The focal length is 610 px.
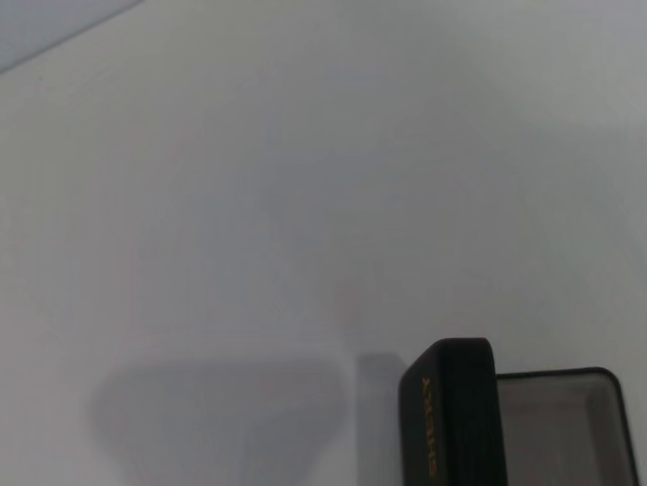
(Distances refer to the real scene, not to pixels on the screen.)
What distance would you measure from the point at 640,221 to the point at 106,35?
365 millimetres

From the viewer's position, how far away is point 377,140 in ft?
1.280

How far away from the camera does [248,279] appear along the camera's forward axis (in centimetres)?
36.3

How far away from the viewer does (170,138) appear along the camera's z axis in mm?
399

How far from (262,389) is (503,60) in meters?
0.260

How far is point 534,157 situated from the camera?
15.02 inches

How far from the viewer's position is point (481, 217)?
0.370 metres

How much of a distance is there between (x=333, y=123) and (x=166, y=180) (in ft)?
0.367

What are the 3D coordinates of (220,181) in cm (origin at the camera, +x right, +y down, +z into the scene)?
(-6.0, -4.0, 38.6)

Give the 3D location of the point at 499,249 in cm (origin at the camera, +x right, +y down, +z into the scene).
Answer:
(10.7, 0.2, 36.3)

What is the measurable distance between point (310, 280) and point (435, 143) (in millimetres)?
118

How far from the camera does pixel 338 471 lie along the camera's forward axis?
325 millimetres

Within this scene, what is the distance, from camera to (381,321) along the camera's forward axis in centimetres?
35.1

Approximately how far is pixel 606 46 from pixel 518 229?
144 mm

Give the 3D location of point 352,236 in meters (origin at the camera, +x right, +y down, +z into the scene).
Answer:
(0.021, -0.006, 0.370)

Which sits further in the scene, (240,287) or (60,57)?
(60,57)

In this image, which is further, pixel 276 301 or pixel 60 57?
pixel 60 57

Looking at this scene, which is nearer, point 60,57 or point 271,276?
point 271,276

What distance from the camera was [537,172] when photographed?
0.378 m

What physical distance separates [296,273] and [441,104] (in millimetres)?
145

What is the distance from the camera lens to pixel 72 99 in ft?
1.362
